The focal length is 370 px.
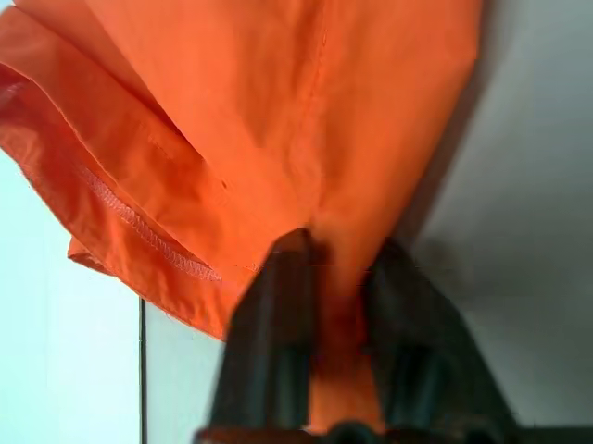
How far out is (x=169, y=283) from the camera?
161 mm

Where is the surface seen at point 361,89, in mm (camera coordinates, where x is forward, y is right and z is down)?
(78, 14, -28)

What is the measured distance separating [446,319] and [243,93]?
0.233ft

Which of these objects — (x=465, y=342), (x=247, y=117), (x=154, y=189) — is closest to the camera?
(x=465, y=342)

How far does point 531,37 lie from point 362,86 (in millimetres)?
34

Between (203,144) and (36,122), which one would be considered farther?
(36,122)

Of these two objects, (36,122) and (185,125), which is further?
(36,122)

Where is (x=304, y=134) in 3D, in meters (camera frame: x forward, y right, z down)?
(0.088, 0.002, -0.021)

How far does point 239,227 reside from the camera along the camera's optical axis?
134 millimetres

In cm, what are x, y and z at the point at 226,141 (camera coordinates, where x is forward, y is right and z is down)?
(10.8, -2.0, -2.4)

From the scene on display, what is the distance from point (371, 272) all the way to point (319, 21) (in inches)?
2.28

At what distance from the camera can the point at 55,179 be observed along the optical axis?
6.51 inches

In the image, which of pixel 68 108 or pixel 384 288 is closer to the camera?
pixel 384 288

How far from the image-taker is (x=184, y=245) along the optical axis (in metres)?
0.15

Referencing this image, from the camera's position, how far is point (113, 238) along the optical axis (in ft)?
0.53

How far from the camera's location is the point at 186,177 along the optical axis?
0.15 meters

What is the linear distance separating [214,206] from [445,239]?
8.8 centimetres

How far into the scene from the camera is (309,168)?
0.09 metres

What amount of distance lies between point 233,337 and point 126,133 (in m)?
0.12

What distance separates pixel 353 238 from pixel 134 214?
0.12 metres

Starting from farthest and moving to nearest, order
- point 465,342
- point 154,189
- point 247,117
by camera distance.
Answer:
point 154,189
point 247,117
point 465,342

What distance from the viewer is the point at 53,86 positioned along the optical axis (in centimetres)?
15.1

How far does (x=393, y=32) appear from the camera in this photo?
0.07 meters
